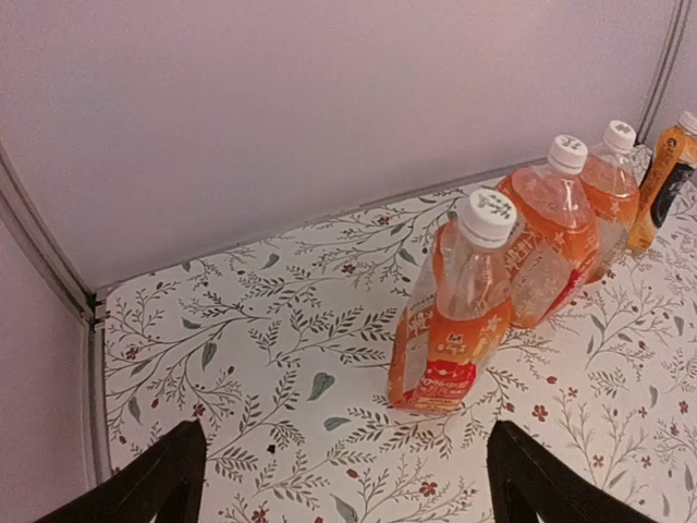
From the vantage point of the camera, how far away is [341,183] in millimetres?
477

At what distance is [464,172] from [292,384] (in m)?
0.415

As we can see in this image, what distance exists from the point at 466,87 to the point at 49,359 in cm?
60.8

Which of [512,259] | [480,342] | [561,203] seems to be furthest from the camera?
[512,259]

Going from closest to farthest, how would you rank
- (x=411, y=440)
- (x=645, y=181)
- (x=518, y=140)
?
(x=411, y=440), (x=645, y=181), (x=518, y=140)

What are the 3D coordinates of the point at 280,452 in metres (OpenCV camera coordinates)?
(-0.055, 0.167, 0.284)

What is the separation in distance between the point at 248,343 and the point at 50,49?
349 millimetres

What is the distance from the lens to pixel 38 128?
265 millimetres

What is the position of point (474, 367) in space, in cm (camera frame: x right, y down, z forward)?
(8.2, 7.1, 22.0)

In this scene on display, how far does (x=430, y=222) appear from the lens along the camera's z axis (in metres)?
0.476

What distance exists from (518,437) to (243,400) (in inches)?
11.34

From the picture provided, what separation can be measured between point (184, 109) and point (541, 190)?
34.1 cm

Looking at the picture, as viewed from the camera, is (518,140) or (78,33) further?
(518,140)

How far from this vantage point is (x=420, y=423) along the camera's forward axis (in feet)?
0.981

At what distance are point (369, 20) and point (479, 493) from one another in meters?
0.461

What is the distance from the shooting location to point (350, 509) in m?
0.249

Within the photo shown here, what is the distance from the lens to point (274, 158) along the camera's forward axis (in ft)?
1.357

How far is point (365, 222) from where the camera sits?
47.6 centimetres

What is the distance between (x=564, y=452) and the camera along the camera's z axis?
265 millimetres

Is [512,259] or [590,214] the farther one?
[512,259]

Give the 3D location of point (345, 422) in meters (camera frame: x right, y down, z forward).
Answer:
(0.001, 0.144, 0.303)

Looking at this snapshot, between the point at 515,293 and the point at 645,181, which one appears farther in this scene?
the point at 645,181

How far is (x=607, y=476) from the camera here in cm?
24.1
